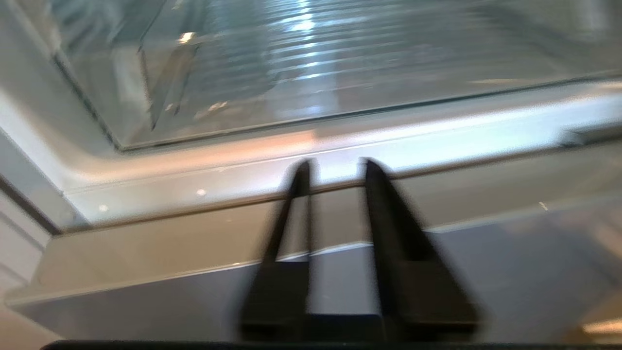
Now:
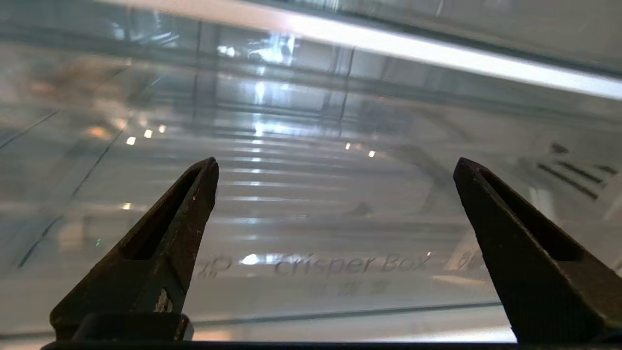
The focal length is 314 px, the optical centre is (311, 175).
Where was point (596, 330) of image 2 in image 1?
on the gripper
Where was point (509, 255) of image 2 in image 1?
on the gripper
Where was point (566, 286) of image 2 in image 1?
on the gripper
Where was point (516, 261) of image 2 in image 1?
on the gripper
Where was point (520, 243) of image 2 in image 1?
on the gripper
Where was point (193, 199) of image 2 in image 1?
on the gripper
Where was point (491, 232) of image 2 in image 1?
on the gripper
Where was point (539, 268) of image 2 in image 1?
on the gripper
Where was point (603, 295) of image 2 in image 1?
on the gripper
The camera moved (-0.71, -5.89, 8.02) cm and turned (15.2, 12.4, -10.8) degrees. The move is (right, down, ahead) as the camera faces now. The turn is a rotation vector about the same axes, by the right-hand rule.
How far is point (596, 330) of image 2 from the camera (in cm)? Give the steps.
Same point in image 1: it moves with the camera, so can't triangulate
Depth by eye ≈ 6.1 cm
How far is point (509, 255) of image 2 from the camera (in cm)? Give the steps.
Same point in image 1: it moves with the camera, so can't triangulate
Depth by eye ≈ 8.6 cm
